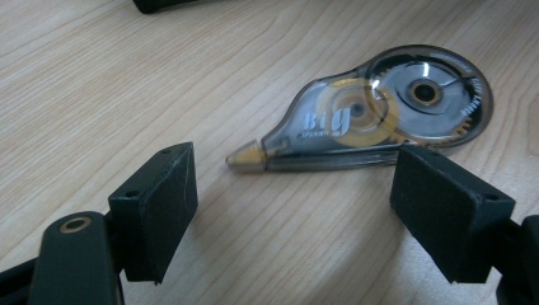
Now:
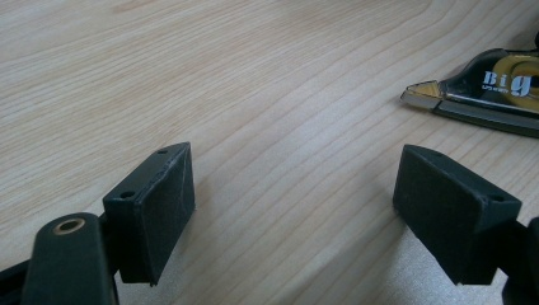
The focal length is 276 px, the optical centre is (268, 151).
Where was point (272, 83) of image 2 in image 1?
[99, 145]
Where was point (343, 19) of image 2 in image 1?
[182, 54]
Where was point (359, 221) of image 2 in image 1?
[176, 294]
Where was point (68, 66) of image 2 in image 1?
out of view
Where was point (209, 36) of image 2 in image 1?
[37, 101]
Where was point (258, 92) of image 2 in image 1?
[84, 159]
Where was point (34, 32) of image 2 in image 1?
out of view
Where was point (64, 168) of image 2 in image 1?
out of view
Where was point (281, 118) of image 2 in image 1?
[105, 186]
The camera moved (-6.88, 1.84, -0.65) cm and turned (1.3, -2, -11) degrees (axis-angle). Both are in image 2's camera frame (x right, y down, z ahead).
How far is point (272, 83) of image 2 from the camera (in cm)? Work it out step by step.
In image 1: (99, 145)
Lens distortion: small
Without the rotation = (99, 145) rotated by (-1.3, 2, 11) degrees = (116, 121)
Parallax in x = 116 - 272 = -156 px
Pixels from centre = 116 - 268 = -152 px
Depth = (focal length * move right - pixels from centre * move ahead) / parallax = (276 * (-6.88) - (-152) * (-0.65)) / (-156) = (-1898.88 - 98.8) / (-156) = -1997.68 / (-156) = 12.8 cm
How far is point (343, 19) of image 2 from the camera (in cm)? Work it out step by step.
In image 1: (182, 54)
Lens distortion: small
Without the rotation = (182, 54) rotated by (-1.3, 2, 11) degrees = (212, 48)
Parallax in x = 212 - 343 = -131 px
Pixels from centre = 212 - 268 = -56 px
Depth = (focal length * move right - pixels from centre * move ahead) / parallax = (276 * (-6.88) - (-56) * (-0.65)) / (-131) = (-1898.88 - 36.4) / (-131) = -1935.28 / (-131) = 14.8 cm
